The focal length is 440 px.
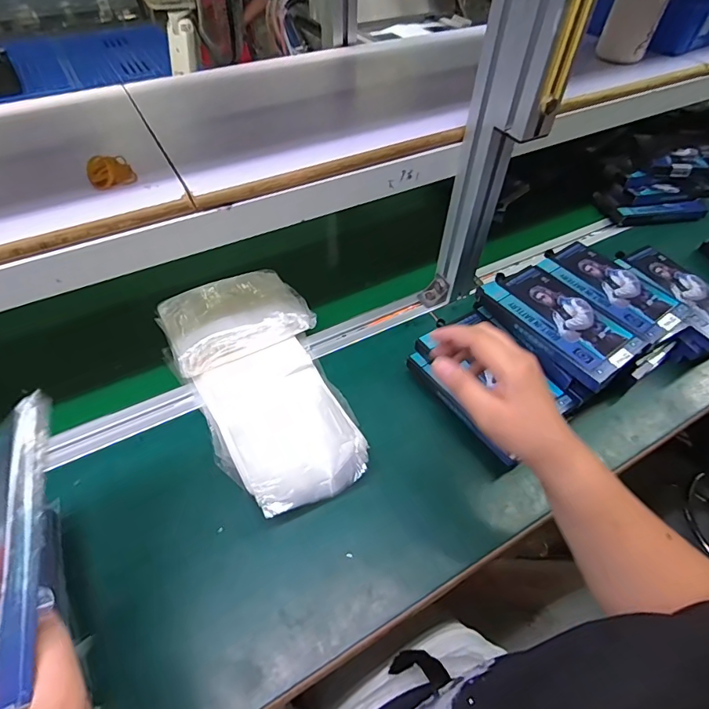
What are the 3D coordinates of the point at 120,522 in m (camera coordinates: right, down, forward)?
(-0.228, 0.164, 0.426)

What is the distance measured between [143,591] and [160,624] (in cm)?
3.3

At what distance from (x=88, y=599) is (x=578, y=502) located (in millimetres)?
418

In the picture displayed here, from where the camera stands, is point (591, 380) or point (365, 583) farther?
point (591, 380)

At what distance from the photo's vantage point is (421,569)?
412 mm

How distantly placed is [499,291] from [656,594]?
334mm

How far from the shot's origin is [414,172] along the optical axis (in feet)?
1.605

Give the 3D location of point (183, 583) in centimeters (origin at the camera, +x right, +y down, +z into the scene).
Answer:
(-15.6, 20.9, 40.0)

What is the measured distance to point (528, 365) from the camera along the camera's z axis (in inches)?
13.27

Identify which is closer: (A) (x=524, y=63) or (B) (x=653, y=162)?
(A) (x=524, y=63)

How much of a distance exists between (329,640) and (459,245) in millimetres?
464

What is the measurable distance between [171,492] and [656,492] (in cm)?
116.4

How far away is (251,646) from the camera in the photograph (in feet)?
1.227

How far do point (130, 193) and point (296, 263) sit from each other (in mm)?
563

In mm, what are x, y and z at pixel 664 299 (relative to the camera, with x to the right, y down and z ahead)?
(375, -67, 528)

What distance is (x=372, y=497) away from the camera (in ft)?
1.519

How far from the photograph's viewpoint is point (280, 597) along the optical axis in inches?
15.59

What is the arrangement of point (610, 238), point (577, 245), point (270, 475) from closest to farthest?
point (270, 475)
point (577, 245)
point (610, 238)

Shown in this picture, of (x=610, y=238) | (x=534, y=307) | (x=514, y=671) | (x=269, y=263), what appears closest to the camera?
(x=514, y=671)

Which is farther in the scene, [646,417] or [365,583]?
[646,417]

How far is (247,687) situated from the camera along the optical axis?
35.3 cm

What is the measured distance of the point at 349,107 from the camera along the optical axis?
0.766m

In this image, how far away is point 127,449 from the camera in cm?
48.3
